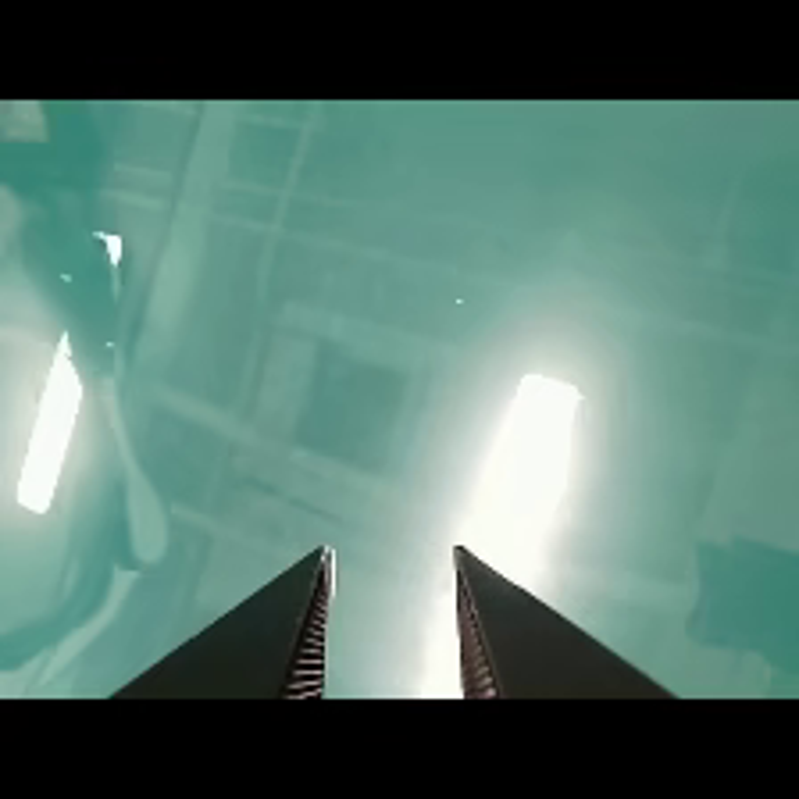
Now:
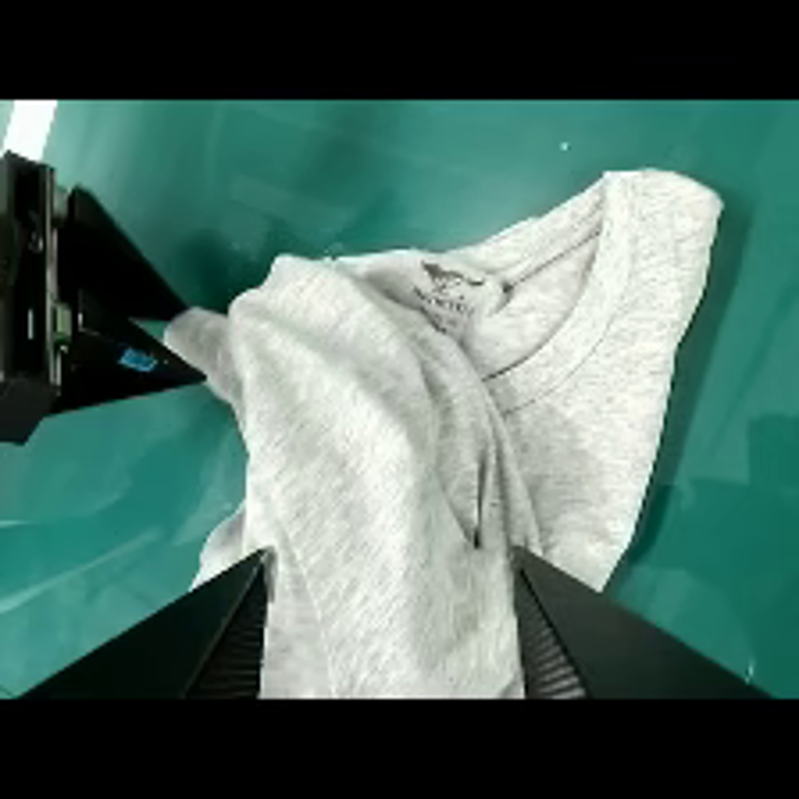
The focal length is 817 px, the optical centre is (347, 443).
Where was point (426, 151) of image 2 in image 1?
[346, 304]
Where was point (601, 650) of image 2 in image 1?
on the gripper
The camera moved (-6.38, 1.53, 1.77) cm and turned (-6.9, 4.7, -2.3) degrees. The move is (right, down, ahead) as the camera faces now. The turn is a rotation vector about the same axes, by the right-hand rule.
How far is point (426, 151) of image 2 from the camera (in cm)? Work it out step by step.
In image 1: (346, 304)
Lens distortion: small
With the camera's turn undone = (346, 304) rotated by (6.9, -4.7, 2.3) degrees = (286, 198)
Disparity in x = 286 - 426 = -140 px
Pixels from centre = 286 - 347 = -61 px
Depth = (focal length · move right - pixels from centre · move ahead) / disparity = (817 · (-6.38) - (-61) · 1.77) / (-140) = (-5212.46 - (-107.97)) / (-140) = -5104.49 / (-140) = 36.5 cm
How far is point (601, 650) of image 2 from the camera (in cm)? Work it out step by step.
In image 1: it moves with the camera, so can't triangulate
Estimated depth ≈ 12.6 cm
